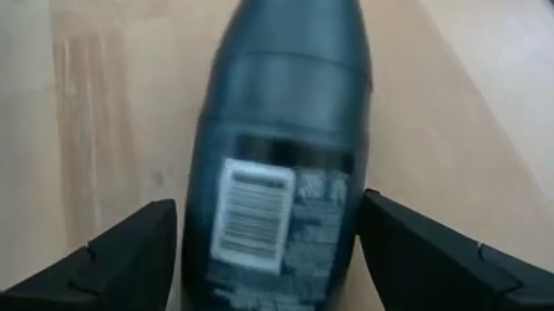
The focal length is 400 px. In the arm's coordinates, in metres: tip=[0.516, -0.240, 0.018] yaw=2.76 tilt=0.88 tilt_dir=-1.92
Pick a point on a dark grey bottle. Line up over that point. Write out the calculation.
Dark grey bottle: at (294, 96)
Where the gripper would land: (265, 208)
Gap right in the image ≈ 0.005 m
Gap up in the image ≈ 0.016 m
Image right, in the arm's axes = (cos(yaw), sin(yaw)) = (cos(2.76), sin(2.76)) = (-0.928, 0.372)
Image up, in the arm's axes = (-sin(yaw), cos(yaw)) = (-0.372, -0.928)
Move = gap right × image right + gap up × image up = 0.005 × (-0.928, 0.372) + 0.016 × (-0.372, -0.928) = (-0.011, -0.013) m
Goal = tip + move = (0.516, -0.240) + (-0.011, -0.013) = (0.505, -0.253) m
Length of the move = √((-0.011)² + (-0.013)²) = 0.017 m
Already lined up (within 0.02 m)? 0.017 < 0.02, so yes
